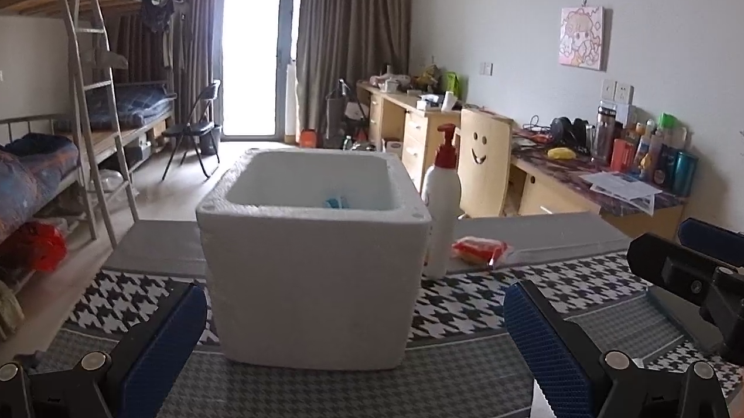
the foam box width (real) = 164 millimeters.
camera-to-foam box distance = 263 millimeters.
